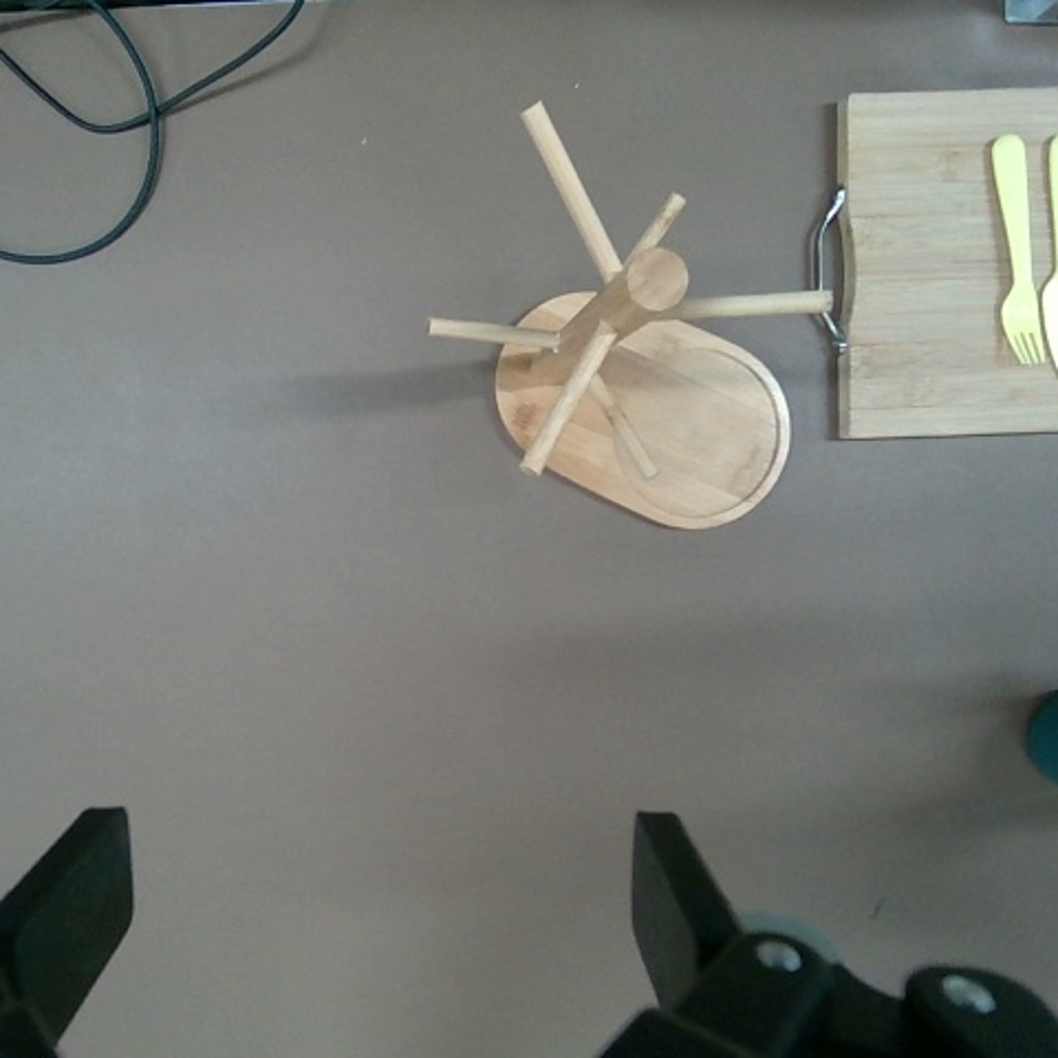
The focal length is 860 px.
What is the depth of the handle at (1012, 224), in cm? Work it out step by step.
True size ≈ 9.9 cm
Edges: (1008, 135), (1015, 280)
Size in the image = sqrt((1015 - 1008)^2 + (280 - 135)^2) = 145 px
Depth = focal length * true size / size in the image = 860 * 9.9 / 145 = 58.7 cm
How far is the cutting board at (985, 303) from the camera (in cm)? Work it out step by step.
True size ≈ 23.7 cm
Edges: (985, 91), (985, 433)
Size in the image = 433 - 91 = 342 px
Depth = focal length * true size / size in the image = 860 * 23.7 / 342 = 59.6 cm
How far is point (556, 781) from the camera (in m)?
0.638
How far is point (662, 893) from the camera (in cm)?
12.7
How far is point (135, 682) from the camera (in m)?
0.626
